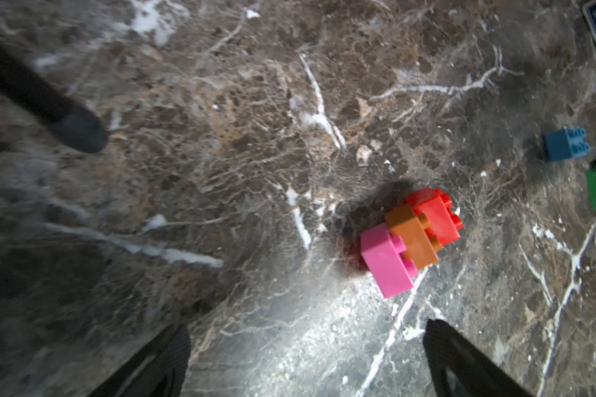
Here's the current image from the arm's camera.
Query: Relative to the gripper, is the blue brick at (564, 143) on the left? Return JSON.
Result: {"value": false}
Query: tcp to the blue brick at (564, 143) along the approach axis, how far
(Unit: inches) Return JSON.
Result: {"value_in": 8.1}
